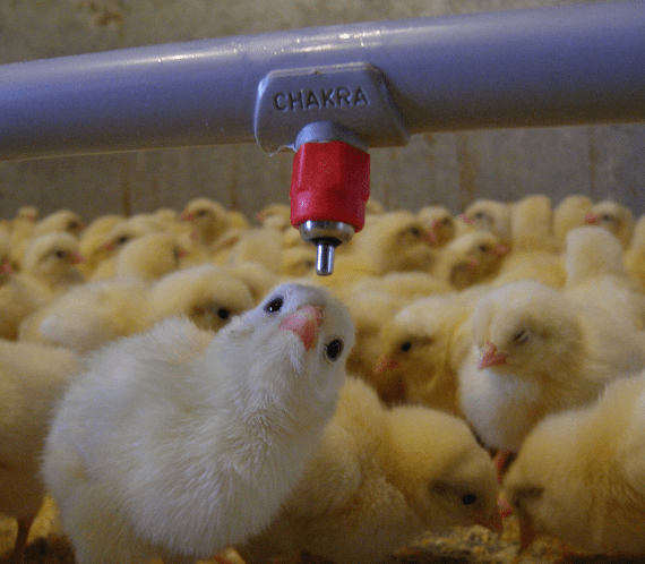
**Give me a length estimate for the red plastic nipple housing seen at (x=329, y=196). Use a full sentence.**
The longest side of the red plastic nipple housing seen at (x=329, y=196) is approximately 3.1 cm.

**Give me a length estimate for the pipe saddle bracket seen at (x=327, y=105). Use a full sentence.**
The longest side of the pipe saddle bracket seen at (x=327, y=105) is approximately 3.3 cm.

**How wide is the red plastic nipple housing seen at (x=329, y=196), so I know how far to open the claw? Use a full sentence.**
Measured across, the red plastic nipple housing seen at (x=329, y=196) comes to 1.8 cm.

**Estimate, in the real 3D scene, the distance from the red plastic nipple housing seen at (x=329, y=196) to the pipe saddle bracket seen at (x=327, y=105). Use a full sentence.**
From the red plastic nipple housing seen at (x=329, y=196) to the pipe saddle bracket seen at (x=327, y=105) it is 2.1 cm.

